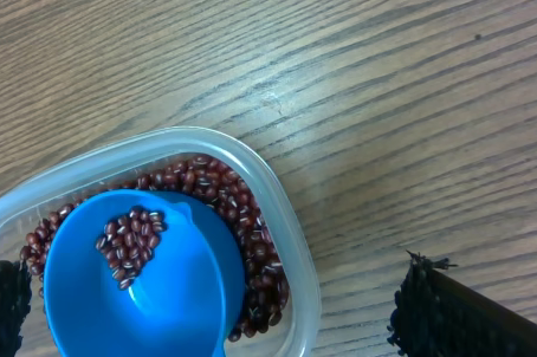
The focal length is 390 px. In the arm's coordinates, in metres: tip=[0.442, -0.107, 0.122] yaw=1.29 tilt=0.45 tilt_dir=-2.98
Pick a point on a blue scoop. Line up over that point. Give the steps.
Blue scoop: pixel (138, 292)
Where the gripper would land: (254, 213)
Offset right in the picture: about -0.062 m
Offset up in the picture: about -0.048 m
Picture right, in the arm's axes = (cos(yaw), sin(yaw)) = (cos(1.29), sin(1.29)) = (0.277, 0.961)
Picture up, in the arm's axes = (-sin(yaw), cos(yaw)) = (-0.961, 0.277)
Move = offset right * picture right + offset up * picture up = -0.062 * (0.277, 0.961) + (-0.048) * (-0.961, 0.277) = (0.029, -0.073) m
Goal = tip + move = (0.442, -0.107) + (0.029, -0.073) = (0.471, -0.180) m
Distance to move = sqrt(0.029^2 + (-0.073)^2) = 0.079 m
Lined up already (within 0.02 m)? 0.079 >= 0.02, so no
